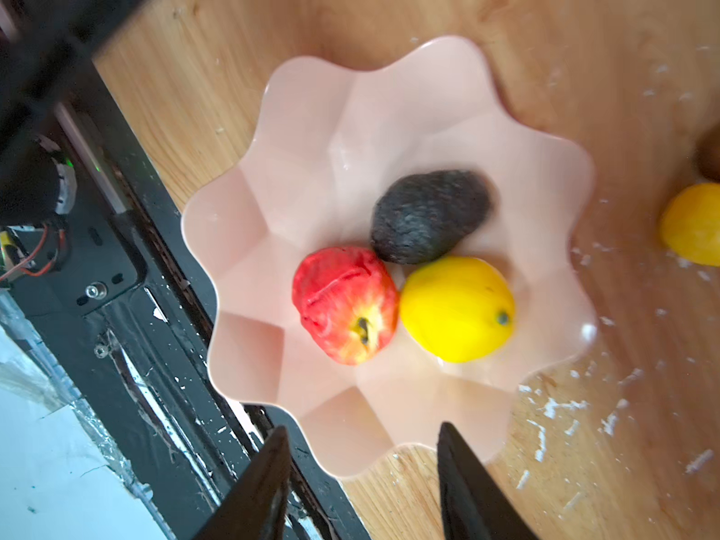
Is it wrong to say that the apple sits right of the yellow fruit seen at (455, 299) from the camera's point of view?
yes
After trading the spots of the apple and the yellow fruit seen at (455, 299), which way would the apple have moved in the picture, right or left?
right
